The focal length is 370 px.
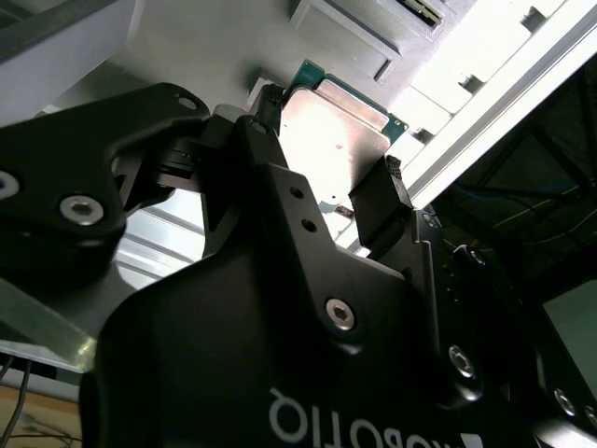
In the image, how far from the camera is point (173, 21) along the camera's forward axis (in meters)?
0.191

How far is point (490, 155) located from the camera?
3.628 feet

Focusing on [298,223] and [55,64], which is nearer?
[298,223]

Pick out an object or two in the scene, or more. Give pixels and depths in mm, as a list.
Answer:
- cpu [336, 131]: 144 mm

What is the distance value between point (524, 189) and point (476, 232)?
8.48 inches

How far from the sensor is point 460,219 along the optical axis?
1.278 meters

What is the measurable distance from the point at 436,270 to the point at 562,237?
1567 mm

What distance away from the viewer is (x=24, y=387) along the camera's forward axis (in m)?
0.828

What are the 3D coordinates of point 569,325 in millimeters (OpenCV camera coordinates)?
(785, 295, 1051)

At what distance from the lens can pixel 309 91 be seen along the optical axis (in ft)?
0.438

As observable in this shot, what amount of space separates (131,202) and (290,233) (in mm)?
57

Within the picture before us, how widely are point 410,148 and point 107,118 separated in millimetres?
200

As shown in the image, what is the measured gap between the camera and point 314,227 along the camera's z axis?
3.40 inches

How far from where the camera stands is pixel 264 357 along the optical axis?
0.209ft

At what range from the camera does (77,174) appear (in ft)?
0.227

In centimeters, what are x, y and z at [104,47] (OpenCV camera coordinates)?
(-8.9, -8.1, 16.9)

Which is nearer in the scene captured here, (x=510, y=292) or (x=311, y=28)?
(x=510, y=292)

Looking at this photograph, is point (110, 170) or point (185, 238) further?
point (185, 238)
